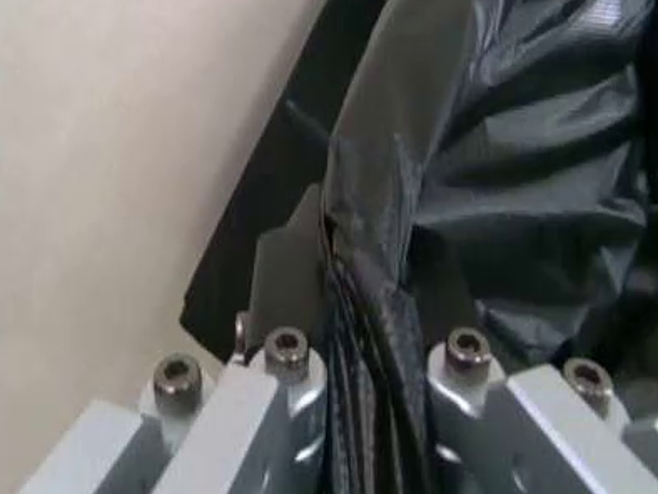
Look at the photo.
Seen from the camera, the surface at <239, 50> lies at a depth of 346 mm.
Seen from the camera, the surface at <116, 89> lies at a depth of 336 mm.
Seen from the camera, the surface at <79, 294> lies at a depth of 405 mm.
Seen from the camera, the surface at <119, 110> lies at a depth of 343 mm.
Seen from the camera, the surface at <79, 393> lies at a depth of 454 mm.
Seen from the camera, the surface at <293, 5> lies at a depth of 342 mm.
